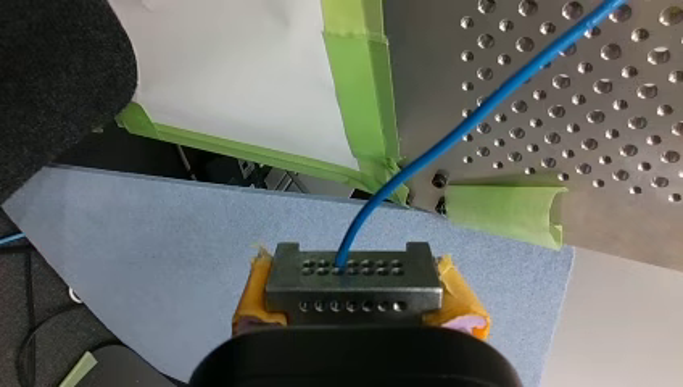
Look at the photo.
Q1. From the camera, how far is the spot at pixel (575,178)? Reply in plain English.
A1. By my estimate, the spot at pixel (575,178) is 30.2 cm from the camera.

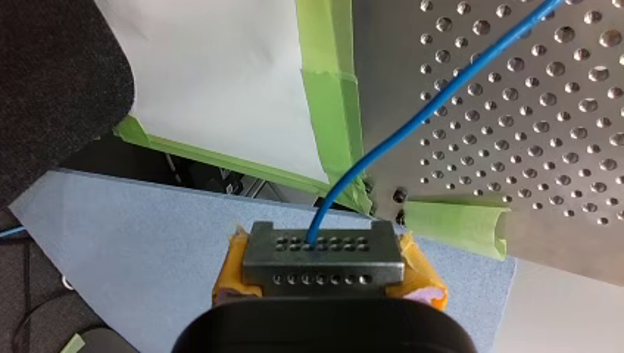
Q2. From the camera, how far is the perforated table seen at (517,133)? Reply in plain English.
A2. By my estimate, the perforated table seen at (517,133) is 28.1 cm from the camera.

